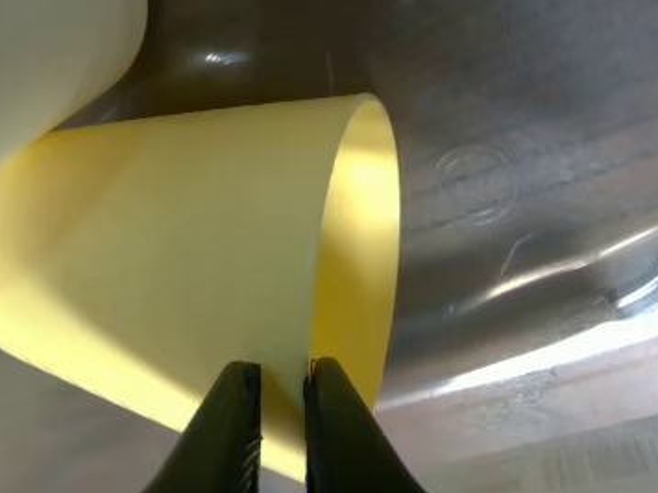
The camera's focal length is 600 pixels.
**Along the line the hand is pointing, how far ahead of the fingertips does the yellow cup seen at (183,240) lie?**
15mm

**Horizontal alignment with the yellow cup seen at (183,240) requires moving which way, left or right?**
Left

